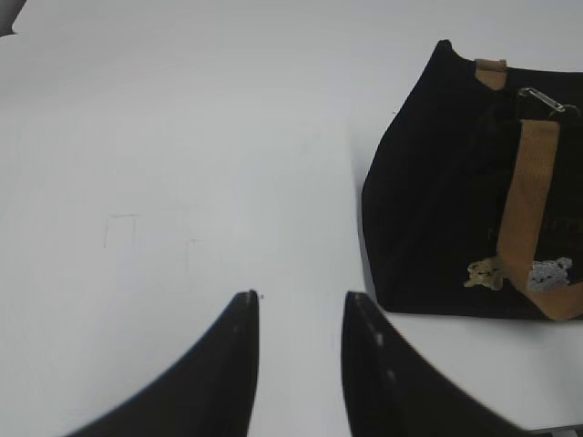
Along the camera's viewing axis, the white table near (x=183, y=182) is 21 inches out.
The depth of the spot at (x=557, y=164) is 13 inches.
The depth of the spot at (x=25, y=315) is 16 inches.
distance from the spot at (x=25, y=108) to the white table near (x=183, y=182) is roughly 11 inches
The distance separating the spot at (x=577, y=381) and the spot at (x=557, y=164) is roughly 8 inches.
